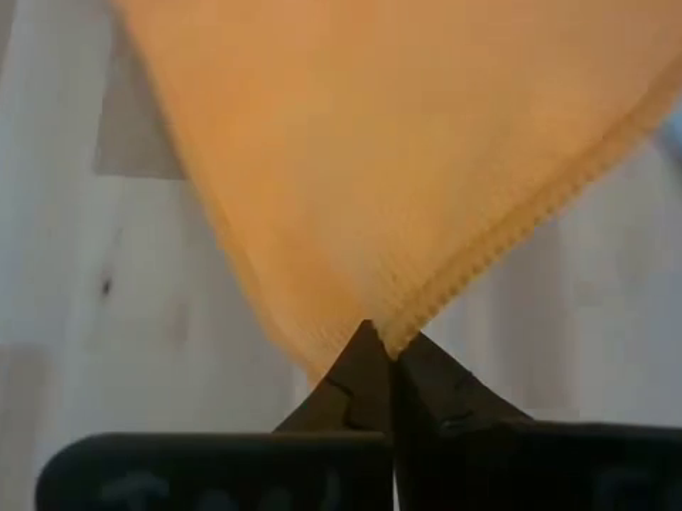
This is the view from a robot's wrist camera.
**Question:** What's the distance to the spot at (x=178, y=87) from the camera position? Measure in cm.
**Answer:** 20.5

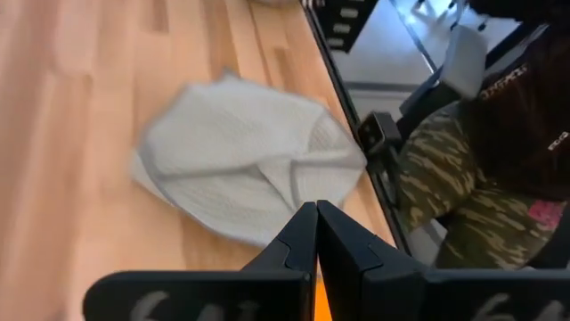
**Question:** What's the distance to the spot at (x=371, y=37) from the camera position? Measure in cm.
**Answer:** 211.1

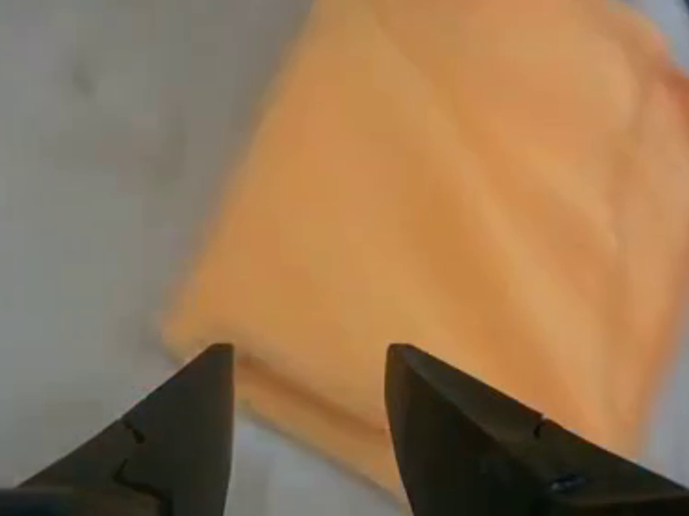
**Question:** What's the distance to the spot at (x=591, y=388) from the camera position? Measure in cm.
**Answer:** 20.3

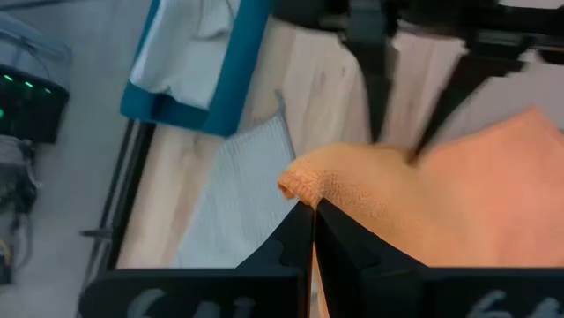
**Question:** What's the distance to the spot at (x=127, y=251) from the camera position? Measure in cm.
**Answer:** 46.6

